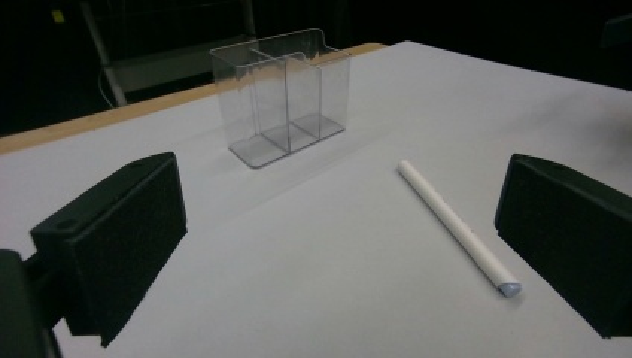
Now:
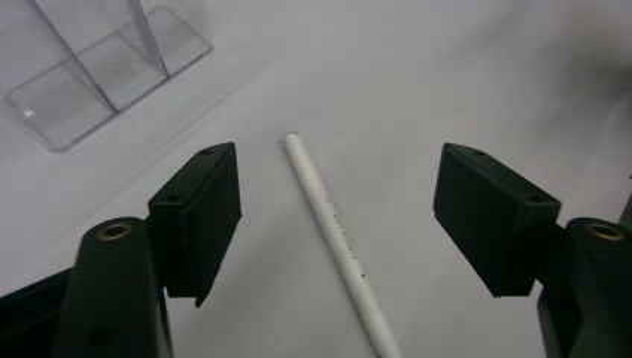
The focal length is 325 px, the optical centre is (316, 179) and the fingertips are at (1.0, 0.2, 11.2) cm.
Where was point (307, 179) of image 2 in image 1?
[419, 181]
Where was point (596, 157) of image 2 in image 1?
out of view
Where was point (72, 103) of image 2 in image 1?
[264, 149]
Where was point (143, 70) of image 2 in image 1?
[304, 137]
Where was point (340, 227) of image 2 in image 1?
[447, 204]
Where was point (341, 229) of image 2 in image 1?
[449, 206]
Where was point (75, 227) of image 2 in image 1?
[261, 203]
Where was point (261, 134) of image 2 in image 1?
[381, 166]
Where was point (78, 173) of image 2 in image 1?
[264, 180]
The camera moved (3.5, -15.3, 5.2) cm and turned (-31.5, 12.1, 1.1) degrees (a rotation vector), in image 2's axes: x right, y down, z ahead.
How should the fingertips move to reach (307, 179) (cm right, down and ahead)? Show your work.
Same point in image 1: (419, 181)
Lens distortion: small
Without the rotation = (419, 181) rotated by (31.5, -12.1, -1.1) degrees = (354, -15)
Shift in y = -15 - 179 = -194 px
Pixels from centre = -15 - 179 = -194 px
Depth = (focal length · move down - pixels from centre · move ahead) / shift = (325 · (-15.3) - (-194) · 5.2) / (-194) = (-4972.5 - (-1008.8)) / (-194) = -3963.7 / (-194) = 20.4 cm
Right of the camera = (x - centre x) · depth / focal length = (307 - 316) · 20.4 / 325 = -0.6 cm
Down from the camera = (y - centre y) · depth / focal length = (179 - 179) · 20.4 / 325 = 0.0 cm
Offset = (right, down, depth) - fingertips = (-0.6, 0.0, 20.4) - (1.0, 0.2, 11.2) = (-1.6, -0.2, 9.2) cm
Between the fingers? no
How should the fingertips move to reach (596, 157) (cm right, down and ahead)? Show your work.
Same point in image 1: out of view, so can't triangulate
Depth ≈ 25.0 cm
Right of the camera ≈ 21.9 cm
Down from the camera ≈ -1.7 cm
Offset = (right, down, depth) - fingertips = (21.9, -1.7, 25.0) - (1.0, 0.2, 11.2) = (20.9, -1.9, 13.8) cm
Between the fingers? no
